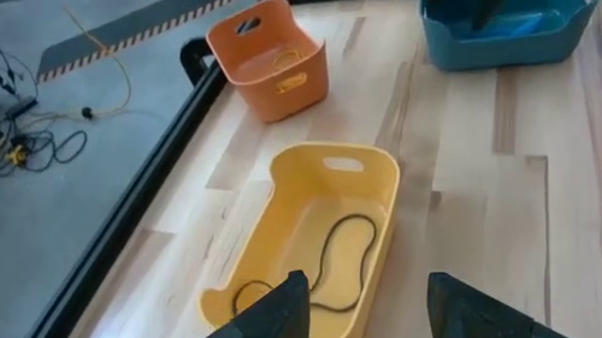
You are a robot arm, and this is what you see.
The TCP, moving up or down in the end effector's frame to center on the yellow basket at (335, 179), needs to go 2.2 cm down.
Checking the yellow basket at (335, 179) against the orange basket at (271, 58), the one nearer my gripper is the yellow basket.
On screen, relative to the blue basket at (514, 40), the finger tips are lower.
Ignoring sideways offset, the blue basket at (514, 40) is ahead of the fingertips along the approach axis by 29.2 cm.
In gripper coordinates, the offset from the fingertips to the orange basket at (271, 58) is 9.0 cm left, 8.0 cm up and 42.8 cm forward.
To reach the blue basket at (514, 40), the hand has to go right.
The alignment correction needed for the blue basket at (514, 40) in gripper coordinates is 15.3 cm right and 8.9 cm up.
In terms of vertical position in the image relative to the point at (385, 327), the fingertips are further up.
